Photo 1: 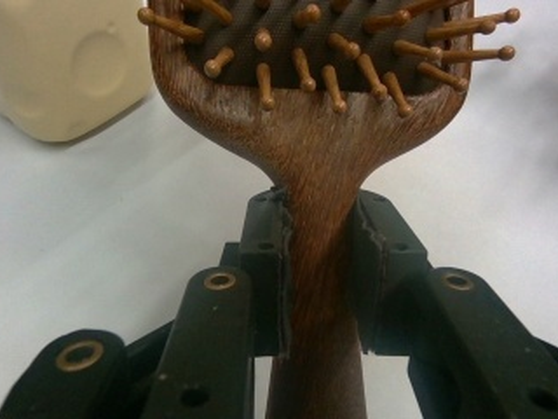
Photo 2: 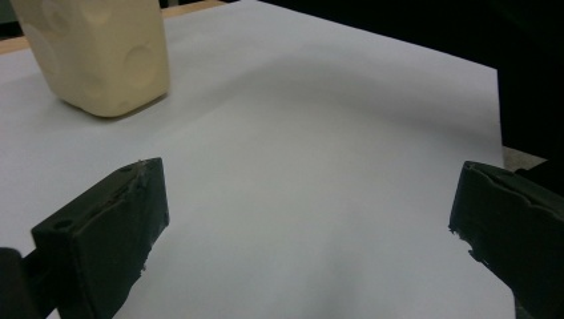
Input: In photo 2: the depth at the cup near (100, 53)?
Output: 0.205 metres
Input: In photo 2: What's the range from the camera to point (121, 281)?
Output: 0.067 metres
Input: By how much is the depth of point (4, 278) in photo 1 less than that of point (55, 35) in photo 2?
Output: 0.037 metres
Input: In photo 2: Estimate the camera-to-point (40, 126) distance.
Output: 0.226 metres
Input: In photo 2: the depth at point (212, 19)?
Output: 0.486 metres
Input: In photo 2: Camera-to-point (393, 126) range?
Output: 0.295 metres
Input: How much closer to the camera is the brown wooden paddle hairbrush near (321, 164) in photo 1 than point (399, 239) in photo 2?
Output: 0.099 metres
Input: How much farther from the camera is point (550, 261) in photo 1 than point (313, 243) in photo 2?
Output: 0.027 metres
